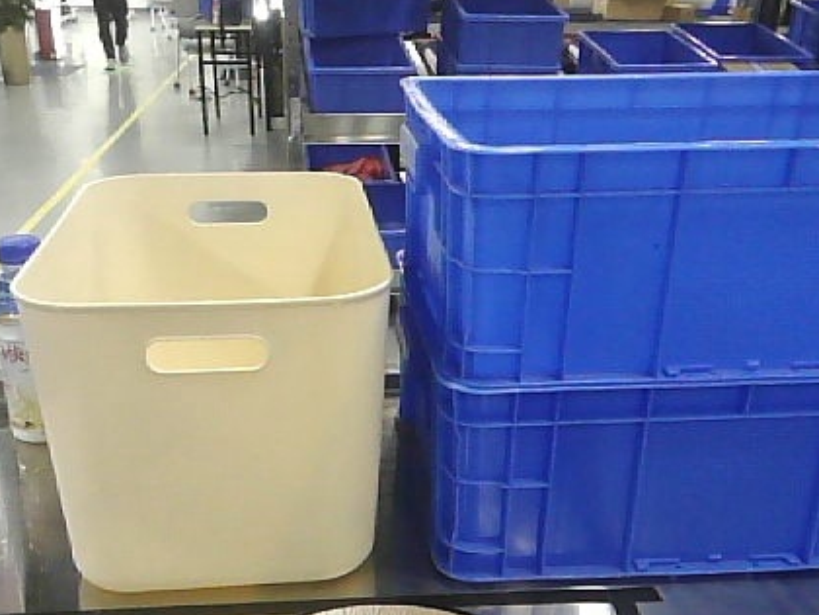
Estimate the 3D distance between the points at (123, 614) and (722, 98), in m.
0.692
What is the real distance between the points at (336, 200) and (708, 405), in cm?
42.2
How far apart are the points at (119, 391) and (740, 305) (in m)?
0.418
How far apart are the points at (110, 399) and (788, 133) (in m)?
0.676
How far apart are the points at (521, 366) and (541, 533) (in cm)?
13.6
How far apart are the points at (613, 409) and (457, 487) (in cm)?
12.4
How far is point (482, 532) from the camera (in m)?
0.701
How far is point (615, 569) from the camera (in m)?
0.722
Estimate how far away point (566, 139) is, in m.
0.885
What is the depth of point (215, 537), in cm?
68.3
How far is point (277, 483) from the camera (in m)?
0.669
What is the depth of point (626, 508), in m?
0.700
